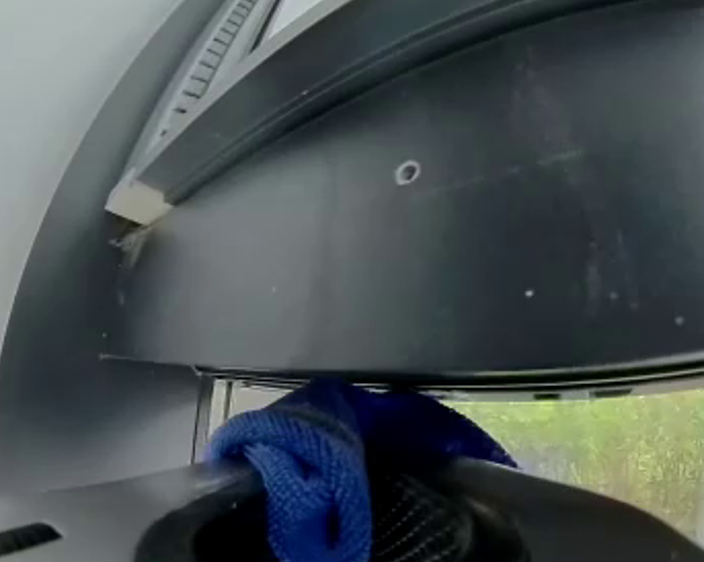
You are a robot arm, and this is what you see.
How far off is the blue cloth at <313, 519> from whoever took this picture (centimetres)? Answer in JSON.
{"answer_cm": 5.4}

Camera-to-dark sash at <569, 222> range (centimetres)? Answer in JSON.
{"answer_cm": 3.8}

So how far is the dark sash at <569, 222> from the blue cloth at <313, 519> (centimetres)? Answer in JSON.
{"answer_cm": 7.1}

How far away from the viewer does pixel <257, 119> sit (centimetres)? Answer in JSON.
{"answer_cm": 8.4}

